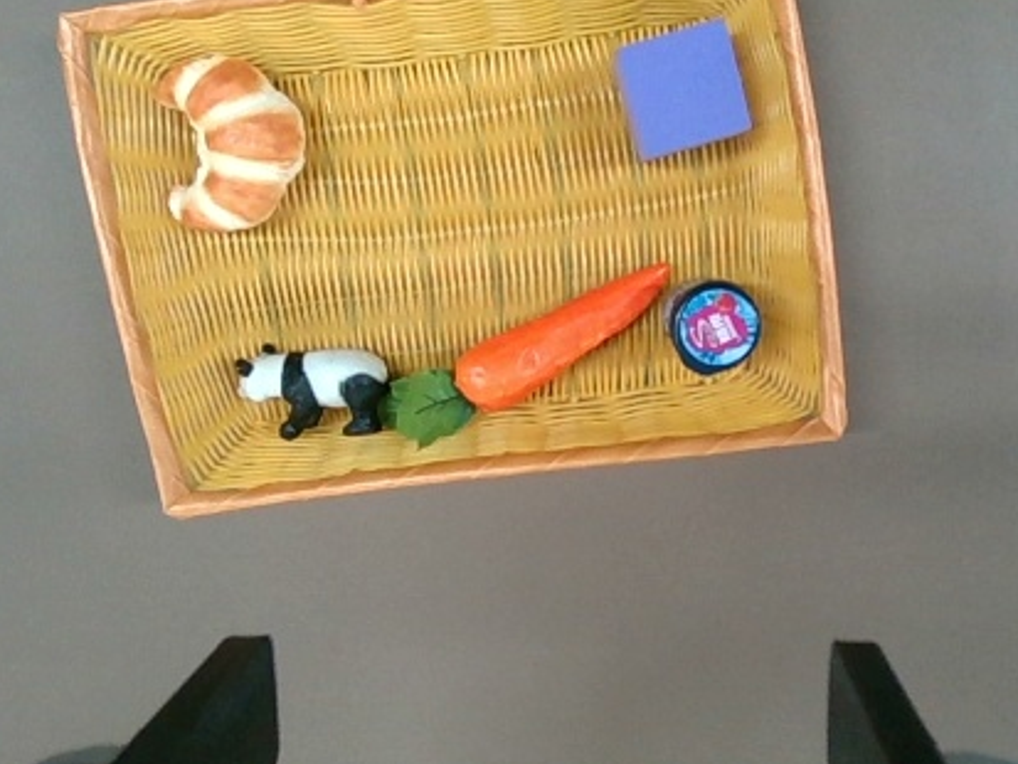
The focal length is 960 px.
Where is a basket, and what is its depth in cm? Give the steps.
Position in the image: (474, 186)
Endpoints: (105, 267), (821, 178)
Apparent span = sqrt((821 - 105)^2 + (267 - 178)^2) = 722 px
Physical span: about 39.5 cm
Distance from the camera = focal length * physical span / apparent span = 960 * 39.5 / 722 = 52.5 cm
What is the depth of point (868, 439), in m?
0.603
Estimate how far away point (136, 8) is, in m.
0.505
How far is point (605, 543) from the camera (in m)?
0.609
